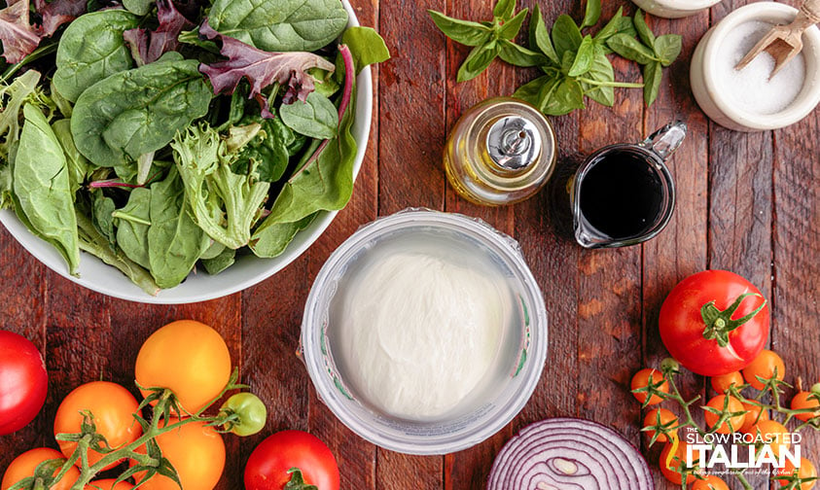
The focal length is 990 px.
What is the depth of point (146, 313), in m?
0.613
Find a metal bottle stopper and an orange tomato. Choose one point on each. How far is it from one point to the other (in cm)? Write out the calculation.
Metal bottle stopper: pixel (514, 143), depth ≈ 56.8 cm
Orange tomato: pixel (185, 363), depth ≈ 56.9 cm
Difference across the image ≈ 22.8 cm
Depth difference = 56.9 − 56.8 = 0.1 cm
Distance = √(difference across the image² + depth difference²) = √(22.8² + 0.1²) = 22.8 cm
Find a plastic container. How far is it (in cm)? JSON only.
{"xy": [506, 363], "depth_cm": 59.6}
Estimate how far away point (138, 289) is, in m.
0.522
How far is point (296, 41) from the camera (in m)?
0.507
